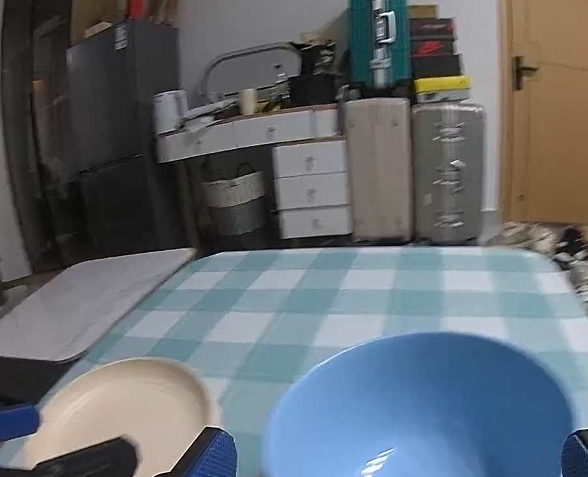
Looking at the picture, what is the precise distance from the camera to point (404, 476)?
21.9 centimetres

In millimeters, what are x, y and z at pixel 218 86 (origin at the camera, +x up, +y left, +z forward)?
(929, 494, 2290)

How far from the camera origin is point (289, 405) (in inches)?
8.64

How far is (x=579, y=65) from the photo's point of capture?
1.804 meters

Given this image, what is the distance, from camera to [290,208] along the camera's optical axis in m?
2.008

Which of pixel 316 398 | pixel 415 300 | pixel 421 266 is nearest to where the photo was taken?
pixel 316 398

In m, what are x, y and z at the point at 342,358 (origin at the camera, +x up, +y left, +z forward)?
(-0.077, -0.030, 0.249)

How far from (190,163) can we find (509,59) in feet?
6.306

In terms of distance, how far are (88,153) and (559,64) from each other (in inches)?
109.25

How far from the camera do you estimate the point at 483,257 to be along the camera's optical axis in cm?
62.5

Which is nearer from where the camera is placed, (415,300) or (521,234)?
(415,300)

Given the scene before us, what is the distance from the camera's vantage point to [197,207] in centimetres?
234.7

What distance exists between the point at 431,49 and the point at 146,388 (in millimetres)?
1919

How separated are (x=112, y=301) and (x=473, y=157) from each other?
5.164ft

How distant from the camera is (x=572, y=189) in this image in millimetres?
2045

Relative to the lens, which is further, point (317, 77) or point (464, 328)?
point (317, 77)

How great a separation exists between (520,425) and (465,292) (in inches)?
13.52

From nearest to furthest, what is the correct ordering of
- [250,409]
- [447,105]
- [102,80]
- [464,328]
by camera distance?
[250,409] → [464,328] → [447,105] → [102,80]

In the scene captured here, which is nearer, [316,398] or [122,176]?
[316,398]

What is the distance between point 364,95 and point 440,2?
2.751 ft

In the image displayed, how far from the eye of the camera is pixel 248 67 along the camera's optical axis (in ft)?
7.278

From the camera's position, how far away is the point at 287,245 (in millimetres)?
2157

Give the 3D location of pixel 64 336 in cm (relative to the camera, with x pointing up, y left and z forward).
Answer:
(-18.5, 54.5, 79.6)
